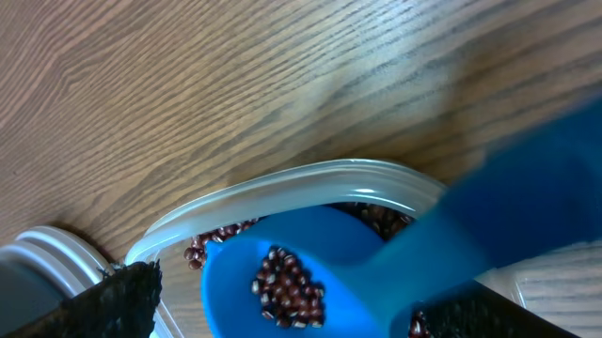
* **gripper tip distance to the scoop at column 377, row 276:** 2.5 cm.
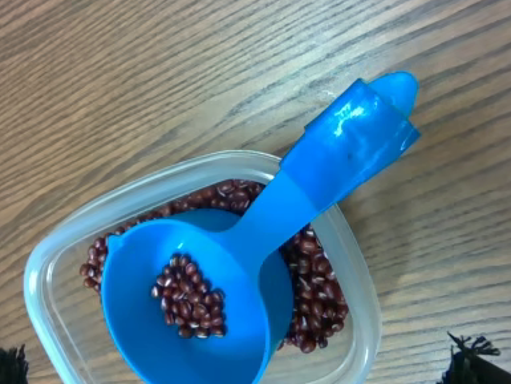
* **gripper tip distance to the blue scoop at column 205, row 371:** 12.5 cm.
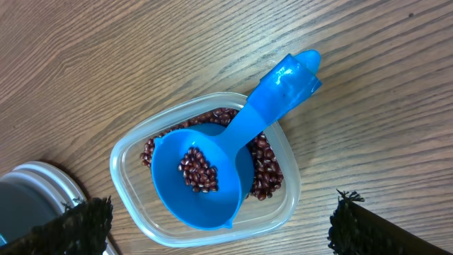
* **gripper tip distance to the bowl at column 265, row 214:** 10.8 cm.
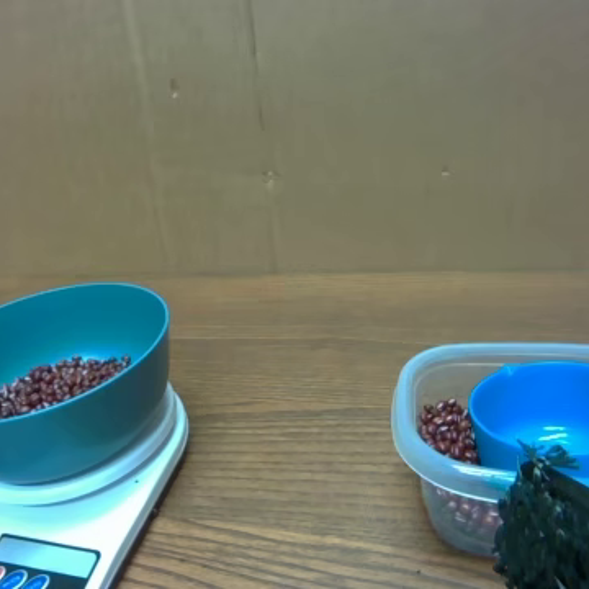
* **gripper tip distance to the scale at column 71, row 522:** 25.8 cm.
